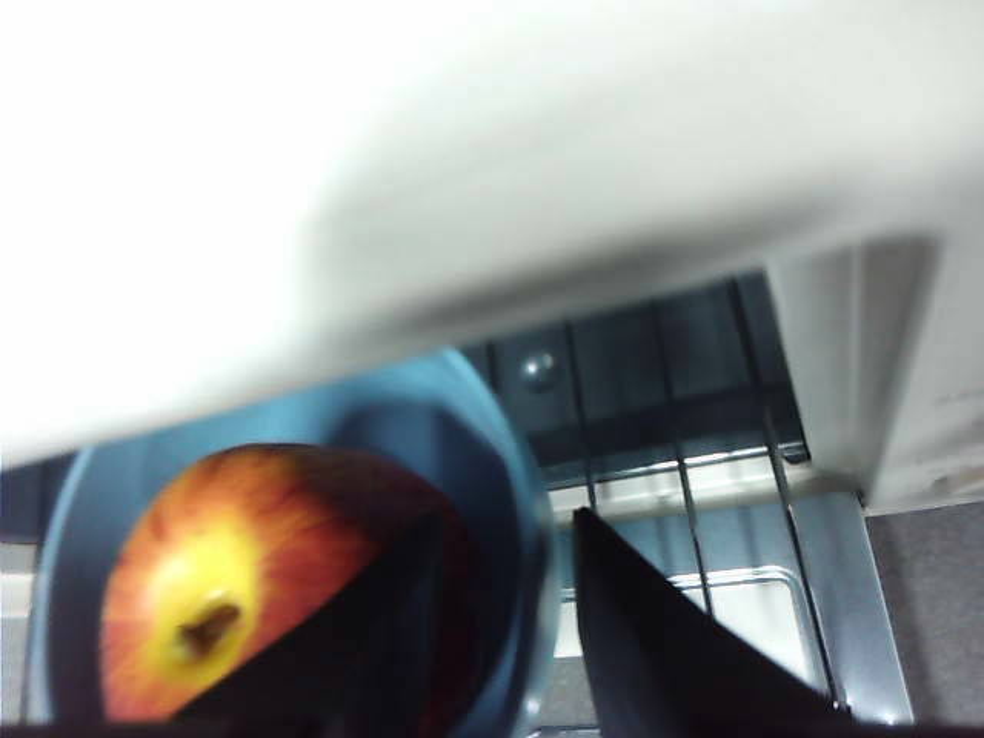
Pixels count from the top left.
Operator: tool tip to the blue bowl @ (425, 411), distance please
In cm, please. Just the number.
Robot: 4.2
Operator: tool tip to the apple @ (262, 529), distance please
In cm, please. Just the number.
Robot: 4.3
